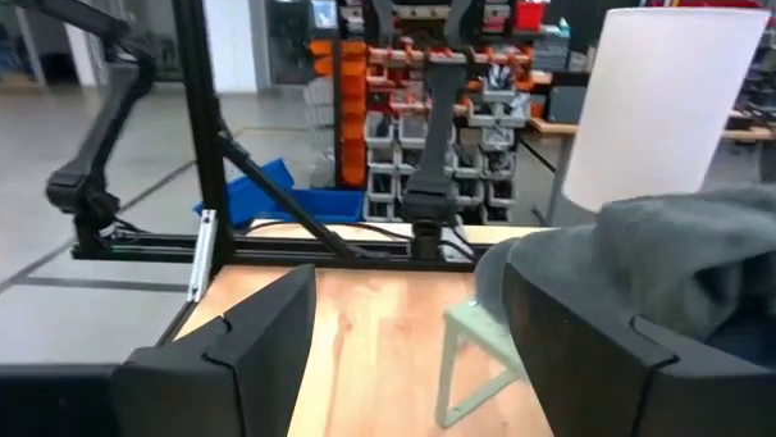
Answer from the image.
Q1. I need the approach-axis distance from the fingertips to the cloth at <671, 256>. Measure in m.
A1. Approx. 0.109 m.

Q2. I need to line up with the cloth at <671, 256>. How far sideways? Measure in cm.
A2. 15.9 cm right.

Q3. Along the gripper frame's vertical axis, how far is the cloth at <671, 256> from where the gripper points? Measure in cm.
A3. 5.0 cm down.

